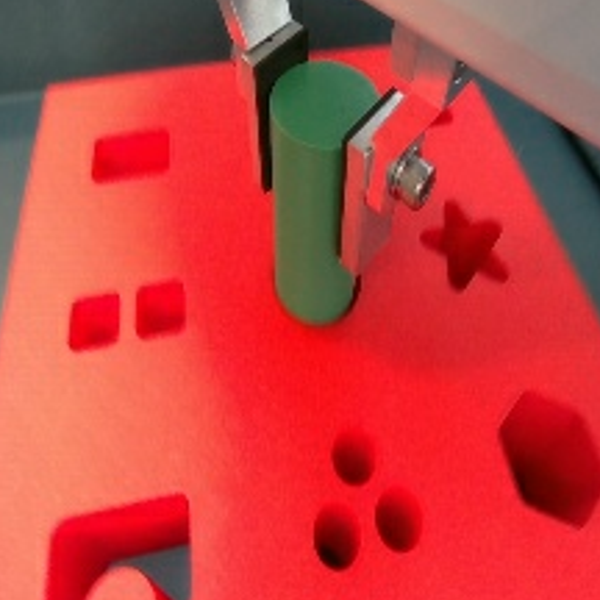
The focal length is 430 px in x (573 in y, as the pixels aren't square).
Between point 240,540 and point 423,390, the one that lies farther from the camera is point 423,390.
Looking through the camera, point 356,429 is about 14.7 cm away.
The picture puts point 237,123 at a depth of 21.6 cm.
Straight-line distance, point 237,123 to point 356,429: 13.1 cm.
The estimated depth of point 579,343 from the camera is 16.5 cm.
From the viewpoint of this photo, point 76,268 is 17.4 cm away.
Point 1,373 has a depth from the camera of 15.0 cm.
